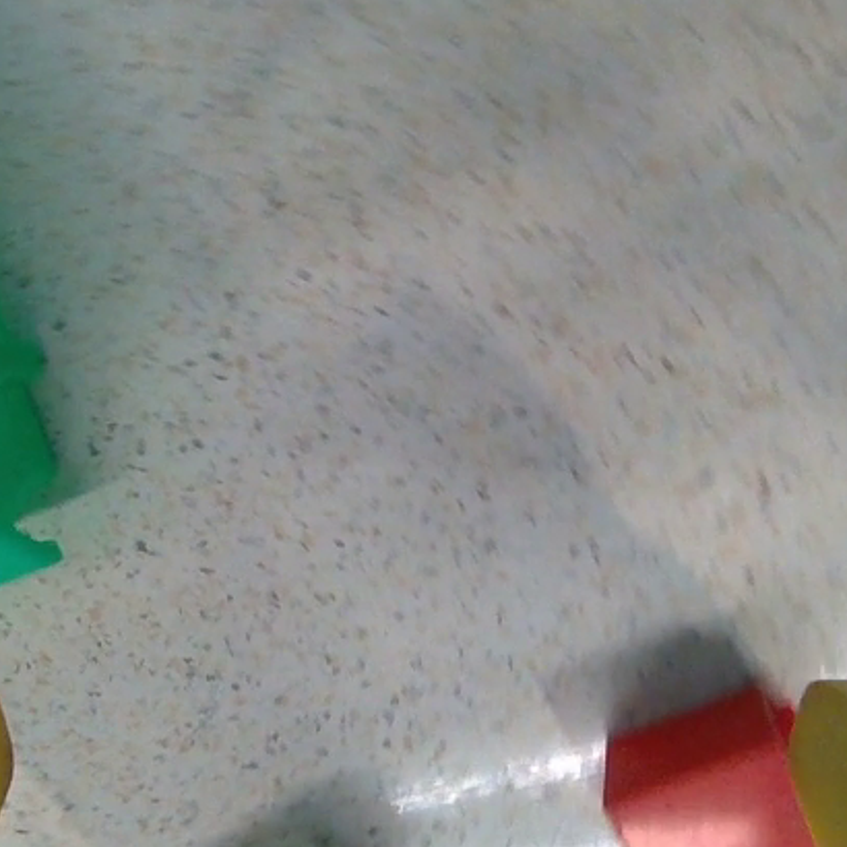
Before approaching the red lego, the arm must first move 2.5 in right and 2.7 in down.
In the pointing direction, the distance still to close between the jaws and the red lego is 1.7 in.
